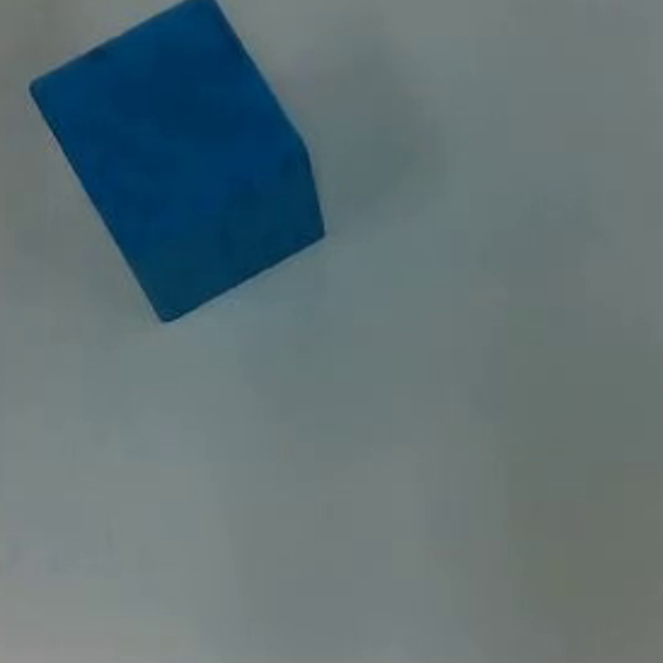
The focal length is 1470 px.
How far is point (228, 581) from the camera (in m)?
0.369
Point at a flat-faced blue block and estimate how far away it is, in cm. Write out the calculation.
Location: (185, 151)
Edge pixels: (122, 37), (255, 274)
Apparent span = √((255 - 122)² + (274 - 37)²) = 272 px
Actual span ≈ 6.6 cm
Distance = focal length · actual span / apparent span = 1470 · 6.6 / 272 = 35.7 cm
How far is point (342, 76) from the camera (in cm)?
40.6
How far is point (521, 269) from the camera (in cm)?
38.9
